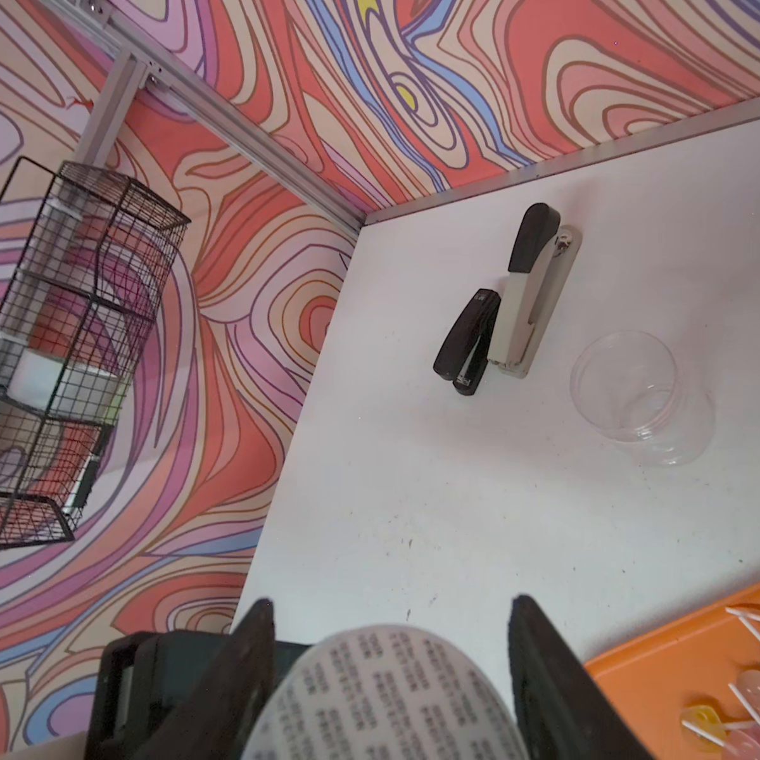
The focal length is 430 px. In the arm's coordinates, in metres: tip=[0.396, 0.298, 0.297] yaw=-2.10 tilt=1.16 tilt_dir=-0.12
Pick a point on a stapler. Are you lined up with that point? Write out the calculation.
Stapler: at (543, 251)
Where the gripper would land if it went straight down: (401, 622)
Gap right in the picture ~ -0.025 m, ignoring height (the point only appears right of the landing spot because of the viewpoint)
Gap up in the picture ~ 0.300 m
Picture right, in the arm's axes = (cos(yaw), sin(yaw)) = (cos(-2.10), sin(-2.10)) = (-0.505, -0.863)
Picture up, in the arm's axes = (-sin(yaw), cos(yaw)) = (0.863, -0.505)
Move = gap right * picture right + gap up * picture up = -0.025 * (-0.505, -0.863) + 0.300 * (0.863, -0.505) = (0.272, -0.130) m
Target = tip + move = (0.396, 0.298) + (0.272, -0.130) = (0.668, 0.168) m
Distance to move = sqrt(0.272**2 + (-0.130)**2) = 0.301 m
Lined up (within 0.02 m)? 0.301 >= 0.02, so no
